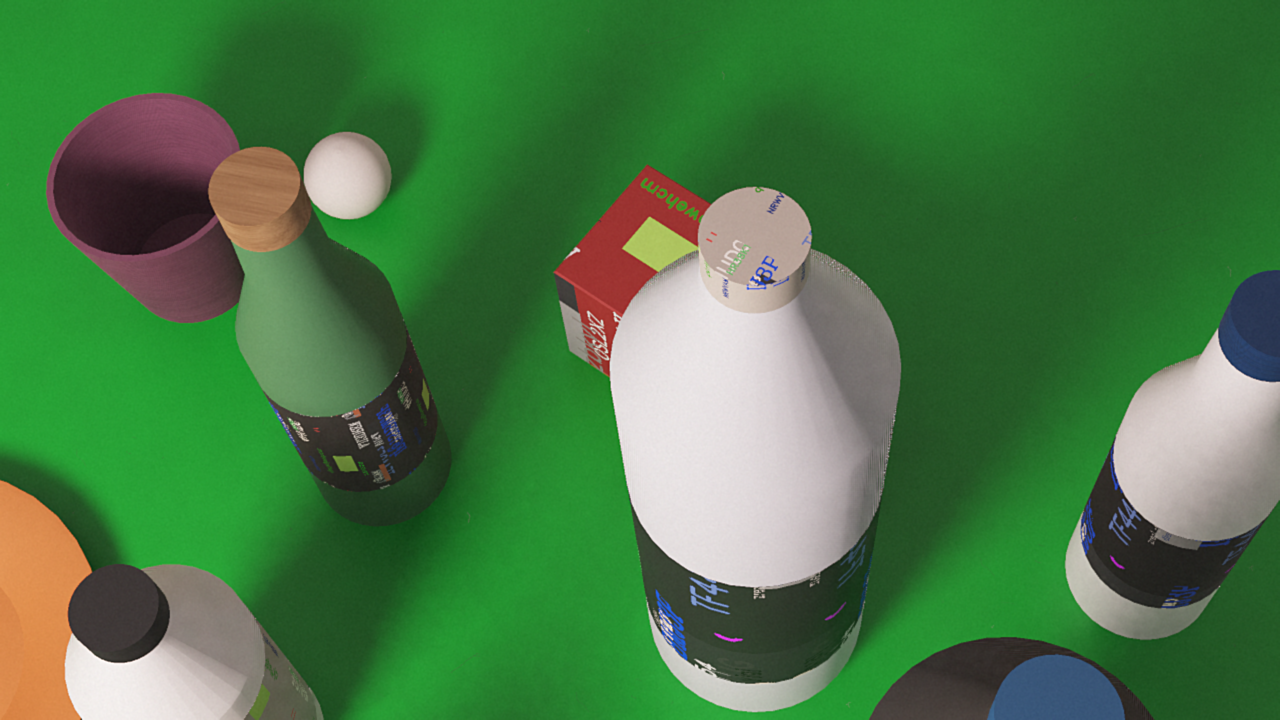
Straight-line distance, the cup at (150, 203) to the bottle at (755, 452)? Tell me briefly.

It's about 0.421 m.

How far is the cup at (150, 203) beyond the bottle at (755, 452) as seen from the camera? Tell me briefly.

Roughly 0.318 m farther from the camera.

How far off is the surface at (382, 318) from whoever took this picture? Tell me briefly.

It's 0.671 m away.

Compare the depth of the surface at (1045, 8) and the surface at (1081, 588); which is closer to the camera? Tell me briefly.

The surface at (1081, 588) is closer.

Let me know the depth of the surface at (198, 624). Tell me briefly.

The surface at (198, 624) sits about 0.628 m away.

